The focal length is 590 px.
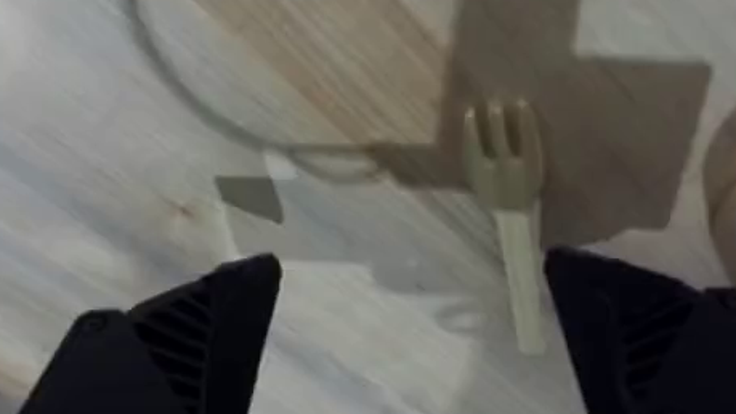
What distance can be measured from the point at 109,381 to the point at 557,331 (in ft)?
0.559

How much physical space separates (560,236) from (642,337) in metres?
0.073

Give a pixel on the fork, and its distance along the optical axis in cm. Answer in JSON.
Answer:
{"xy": [510, 201], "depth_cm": 19.5}

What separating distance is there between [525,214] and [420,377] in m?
0.109

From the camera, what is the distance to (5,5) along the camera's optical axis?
189 millimetres

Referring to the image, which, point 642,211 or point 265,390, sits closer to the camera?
point 642,211

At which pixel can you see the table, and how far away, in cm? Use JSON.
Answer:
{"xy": [32, 114], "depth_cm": 21.4}

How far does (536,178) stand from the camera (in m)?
0.188

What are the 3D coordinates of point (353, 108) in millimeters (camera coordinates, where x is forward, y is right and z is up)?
(187, -4, 31)

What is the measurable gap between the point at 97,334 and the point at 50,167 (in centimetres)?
11.4

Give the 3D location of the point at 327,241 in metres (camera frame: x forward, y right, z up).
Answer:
(0.226, -0.015, -0.013)

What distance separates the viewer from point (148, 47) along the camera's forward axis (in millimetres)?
189

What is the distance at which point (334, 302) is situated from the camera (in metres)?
0.247

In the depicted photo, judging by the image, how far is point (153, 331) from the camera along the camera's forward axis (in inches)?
5.76

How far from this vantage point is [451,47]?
0.555ft

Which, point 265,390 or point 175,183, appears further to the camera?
point 265,390

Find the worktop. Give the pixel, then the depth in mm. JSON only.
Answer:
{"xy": [79, 114], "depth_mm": 210}

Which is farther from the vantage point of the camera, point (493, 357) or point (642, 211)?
point (493, 357)

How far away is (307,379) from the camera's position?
28.6 cm

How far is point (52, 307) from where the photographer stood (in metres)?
0.285
